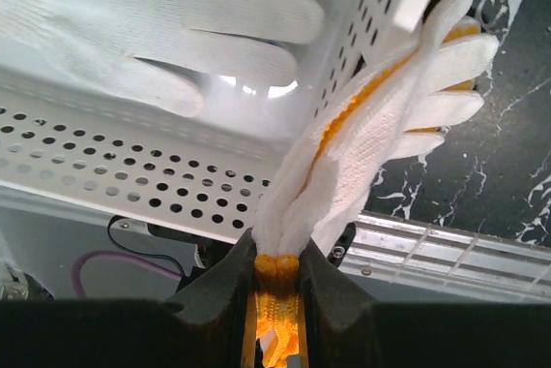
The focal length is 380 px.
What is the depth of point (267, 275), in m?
0.118
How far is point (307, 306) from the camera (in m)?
0.074
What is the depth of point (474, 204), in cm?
33.3
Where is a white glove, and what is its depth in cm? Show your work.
Location: (99, 12)
Endpoints: (4, 34), (315, 34)
Apparent size = 315 - 4 = 311 px
Real size: about 21.2 cm
Depth = focal length * real size / apparent size = 380 * 21.2 / 311 = 25.9 cm
